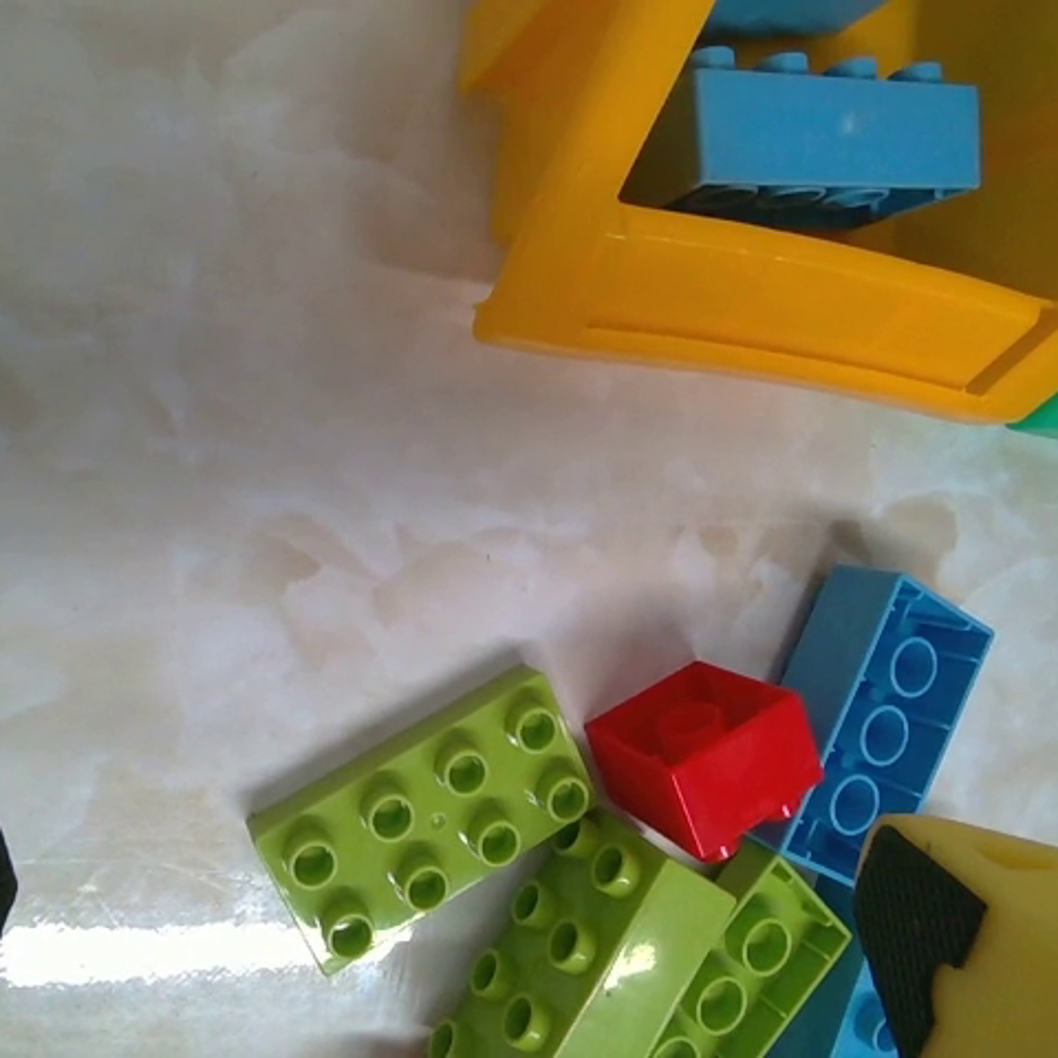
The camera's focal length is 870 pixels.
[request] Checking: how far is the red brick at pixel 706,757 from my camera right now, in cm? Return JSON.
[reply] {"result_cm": 15.8}
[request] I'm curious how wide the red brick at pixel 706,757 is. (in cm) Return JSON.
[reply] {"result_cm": 4.1}
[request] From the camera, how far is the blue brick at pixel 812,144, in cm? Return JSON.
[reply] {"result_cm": 15.3}
